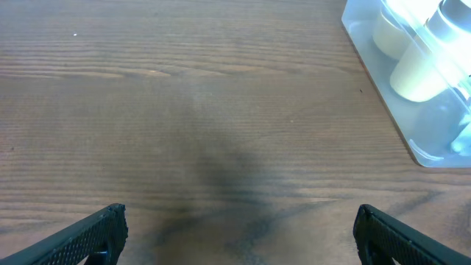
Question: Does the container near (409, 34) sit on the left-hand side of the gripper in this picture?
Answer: No

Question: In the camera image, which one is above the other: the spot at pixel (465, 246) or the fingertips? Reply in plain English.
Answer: The fingertips appear above the spot at pixel (465, 246) in the camera image.

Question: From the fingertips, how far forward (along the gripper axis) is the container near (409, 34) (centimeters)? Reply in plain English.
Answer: In the gripper's forward direction, the gap from the tips to the container near (409, 34) measures 20.8 centimetres.

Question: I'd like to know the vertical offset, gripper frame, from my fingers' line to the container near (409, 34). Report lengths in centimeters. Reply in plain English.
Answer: Looking through the wrist camera, the vertical separation between the gripper's forward line and the container near (409, 34) is 5.5 centimetres up.

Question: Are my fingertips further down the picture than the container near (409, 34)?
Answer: Yes.

